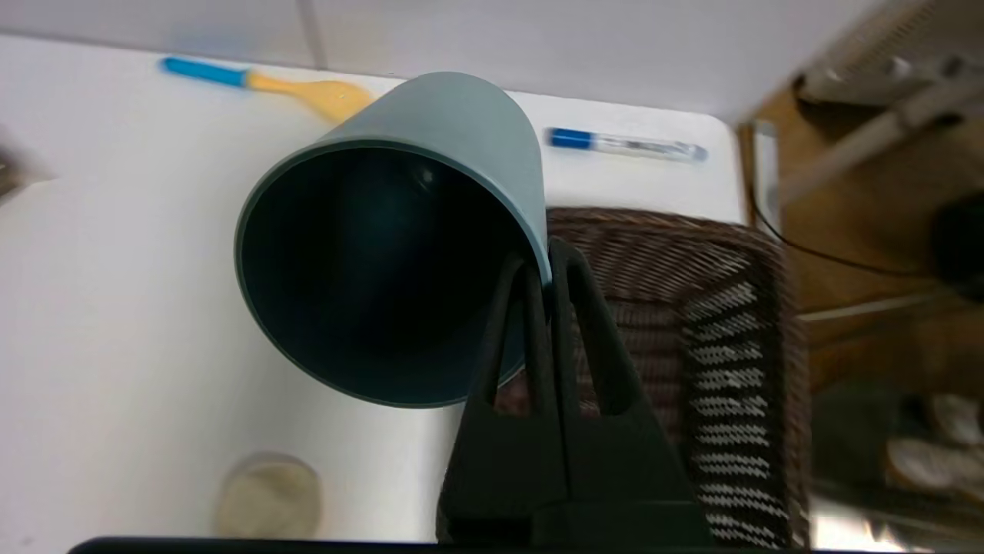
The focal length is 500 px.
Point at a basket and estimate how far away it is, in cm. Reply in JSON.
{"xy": [692, 253], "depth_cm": 39.8}
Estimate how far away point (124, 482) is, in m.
0.34
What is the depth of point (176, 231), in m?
0.40
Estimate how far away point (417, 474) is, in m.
0.38
